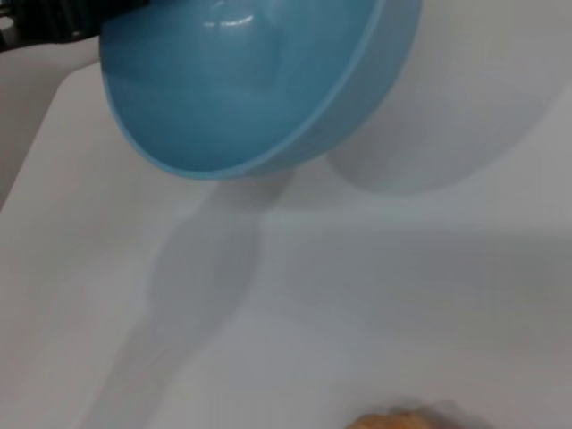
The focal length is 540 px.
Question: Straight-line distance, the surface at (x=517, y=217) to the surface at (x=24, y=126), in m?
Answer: About 0.744 m.

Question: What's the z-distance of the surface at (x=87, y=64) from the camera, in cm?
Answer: 62.0 cm.

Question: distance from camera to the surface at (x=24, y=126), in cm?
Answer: 78.9 cm from the camera.

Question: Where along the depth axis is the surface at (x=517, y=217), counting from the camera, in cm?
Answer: The depth is 24.1 cm.

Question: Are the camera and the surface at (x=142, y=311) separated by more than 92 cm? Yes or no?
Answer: no

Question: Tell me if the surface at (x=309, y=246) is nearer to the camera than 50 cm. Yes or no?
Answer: yes

